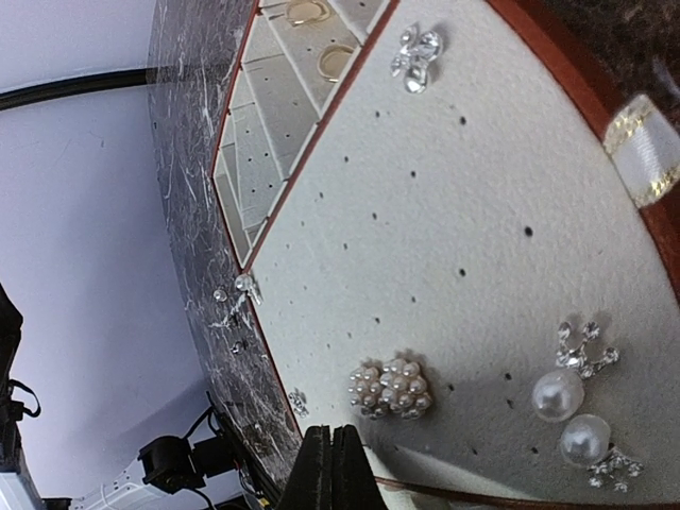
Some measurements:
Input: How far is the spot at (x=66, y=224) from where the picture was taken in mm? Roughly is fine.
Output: 609
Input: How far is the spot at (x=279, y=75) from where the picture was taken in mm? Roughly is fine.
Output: 108
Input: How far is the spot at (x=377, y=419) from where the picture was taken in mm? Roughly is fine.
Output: 86
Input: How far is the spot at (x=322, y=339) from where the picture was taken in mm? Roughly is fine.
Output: 106
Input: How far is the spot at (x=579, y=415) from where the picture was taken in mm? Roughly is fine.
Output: 39
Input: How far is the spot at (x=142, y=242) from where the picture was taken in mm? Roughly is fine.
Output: 682
